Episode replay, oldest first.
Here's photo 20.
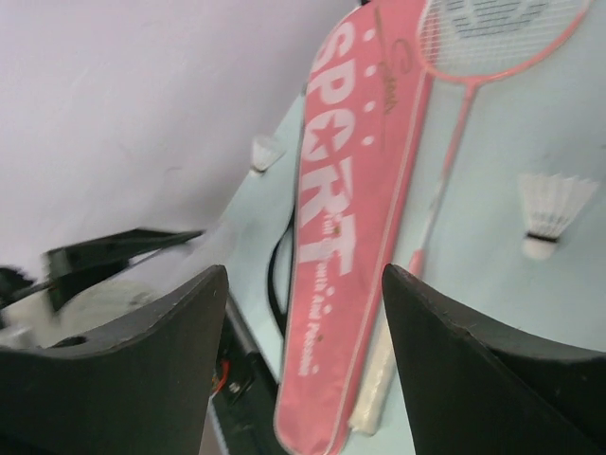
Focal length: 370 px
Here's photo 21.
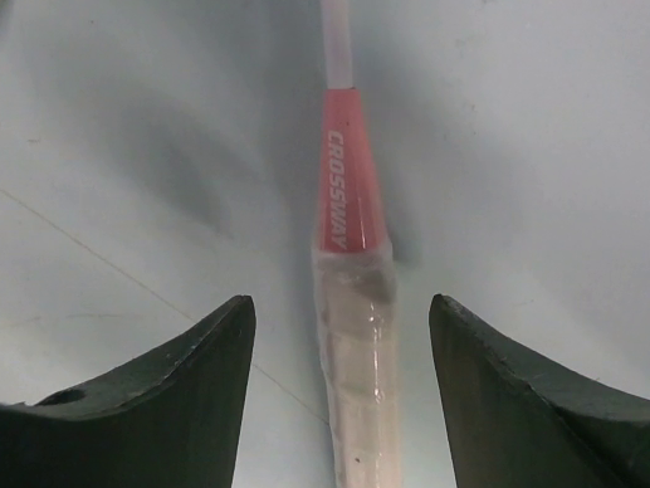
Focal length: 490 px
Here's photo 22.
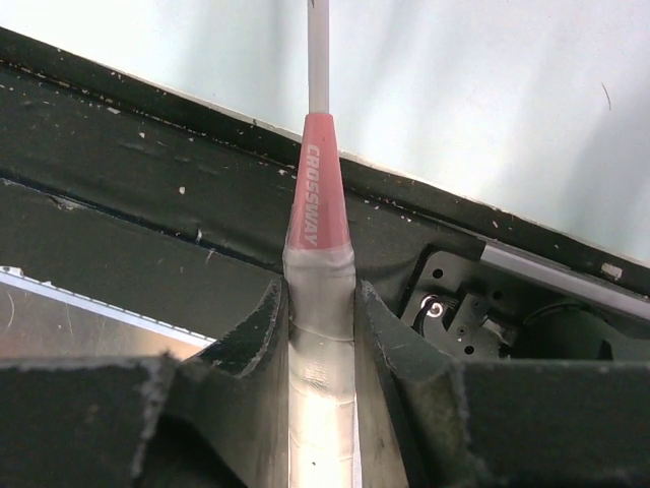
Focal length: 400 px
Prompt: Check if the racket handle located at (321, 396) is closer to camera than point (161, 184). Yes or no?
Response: Yes

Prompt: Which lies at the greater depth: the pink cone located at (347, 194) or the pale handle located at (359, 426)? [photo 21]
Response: The pale handle is deeper.

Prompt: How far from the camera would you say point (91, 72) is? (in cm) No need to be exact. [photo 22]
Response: About 22cm.

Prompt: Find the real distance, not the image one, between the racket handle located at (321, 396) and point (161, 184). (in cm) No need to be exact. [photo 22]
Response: My estimate is 16cm.

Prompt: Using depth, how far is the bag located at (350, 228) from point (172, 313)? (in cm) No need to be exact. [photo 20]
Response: About 43cm.

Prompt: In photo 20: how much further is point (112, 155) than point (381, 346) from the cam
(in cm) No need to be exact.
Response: Point (112, 155) is farther by 28cm.

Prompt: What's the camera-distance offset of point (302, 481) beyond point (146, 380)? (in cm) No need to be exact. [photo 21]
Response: It's 14cm farther away.

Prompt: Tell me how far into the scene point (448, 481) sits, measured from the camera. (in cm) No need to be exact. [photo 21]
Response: About 20cm from the camera.

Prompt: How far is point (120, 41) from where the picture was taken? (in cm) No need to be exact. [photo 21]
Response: Its depth is about 15cm.

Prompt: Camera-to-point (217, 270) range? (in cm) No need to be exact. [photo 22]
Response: Roughly 25cm.

